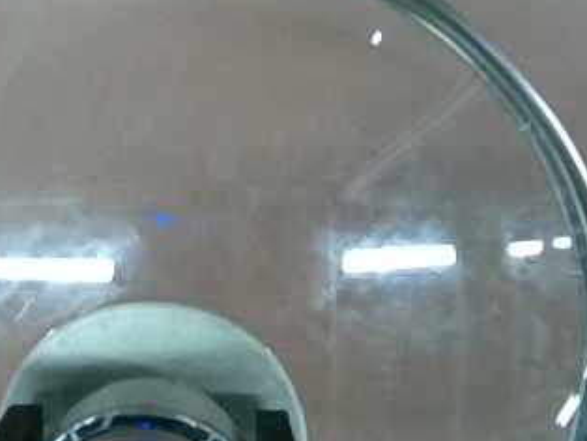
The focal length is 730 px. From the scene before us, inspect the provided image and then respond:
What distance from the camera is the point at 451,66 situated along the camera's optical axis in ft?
0.635

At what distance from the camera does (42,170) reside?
215mm

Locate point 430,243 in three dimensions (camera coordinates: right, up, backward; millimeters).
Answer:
(43, -7, -241)

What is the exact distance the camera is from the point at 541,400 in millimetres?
222

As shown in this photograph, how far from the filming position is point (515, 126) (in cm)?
19.8

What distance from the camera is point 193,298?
0.265 metres

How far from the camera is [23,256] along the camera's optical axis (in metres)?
0.204

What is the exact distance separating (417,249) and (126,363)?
11.8 centimetres

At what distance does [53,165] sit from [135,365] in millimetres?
87

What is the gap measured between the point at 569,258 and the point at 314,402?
10.2cm

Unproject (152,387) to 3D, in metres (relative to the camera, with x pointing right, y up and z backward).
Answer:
(-0.029, -0.034, -0.148)

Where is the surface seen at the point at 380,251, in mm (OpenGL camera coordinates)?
(29, -10, -255)

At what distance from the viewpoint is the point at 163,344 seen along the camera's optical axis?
0.524 feet

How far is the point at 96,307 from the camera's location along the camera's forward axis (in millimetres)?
197

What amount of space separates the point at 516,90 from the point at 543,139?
15mm

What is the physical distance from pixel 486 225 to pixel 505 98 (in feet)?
0.154

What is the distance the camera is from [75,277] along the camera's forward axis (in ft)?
0.683

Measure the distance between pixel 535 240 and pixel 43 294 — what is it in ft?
0.462
